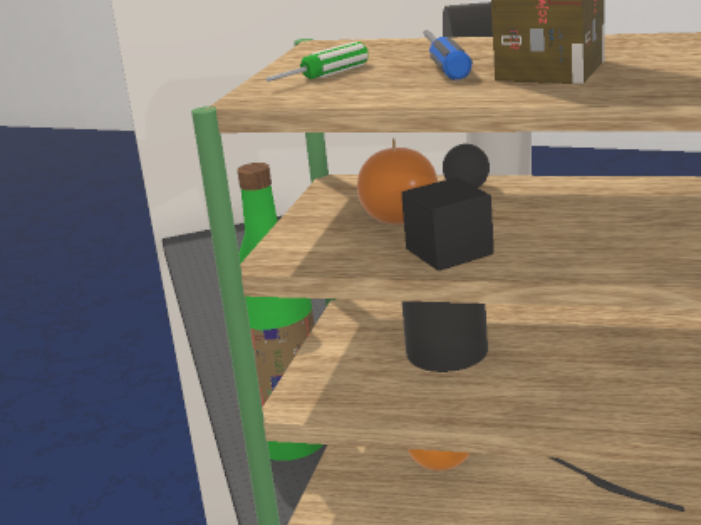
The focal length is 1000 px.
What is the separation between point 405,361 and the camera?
898 mm

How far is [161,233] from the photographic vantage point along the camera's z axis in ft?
5.320

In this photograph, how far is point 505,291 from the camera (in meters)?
0.725

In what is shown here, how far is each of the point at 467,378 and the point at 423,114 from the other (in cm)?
27.1

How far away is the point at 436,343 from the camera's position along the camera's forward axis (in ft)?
2.832

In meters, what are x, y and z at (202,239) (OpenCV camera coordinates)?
(-0.231, -0.038, 1.605)

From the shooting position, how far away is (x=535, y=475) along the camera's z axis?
3.089 ft

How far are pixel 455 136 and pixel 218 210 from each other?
0.994 meters

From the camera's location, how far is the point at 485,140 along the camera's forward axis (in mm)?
1052

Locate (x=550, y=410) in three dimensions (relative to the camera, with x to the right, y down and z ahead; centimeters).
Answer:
(16.1, 11.9, 80.2)

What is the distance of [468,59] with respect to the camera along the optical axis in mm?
735

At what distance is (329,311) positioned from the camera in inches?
39.49

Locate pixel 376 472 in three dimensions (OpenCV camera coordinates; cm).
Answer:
(2.6, 20.0, 97.7)

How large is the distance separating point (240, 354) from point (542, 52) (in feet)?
1.080

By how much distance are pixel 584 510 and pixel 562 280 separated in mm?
275

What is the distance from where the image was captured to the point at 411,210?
763 millimetres
